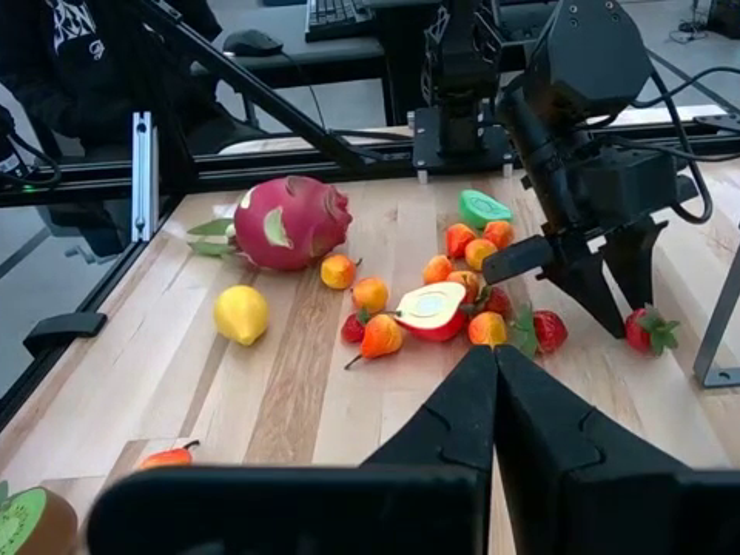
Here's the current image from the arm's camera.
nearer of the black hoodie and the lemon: lemon
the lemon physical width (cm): 4.2
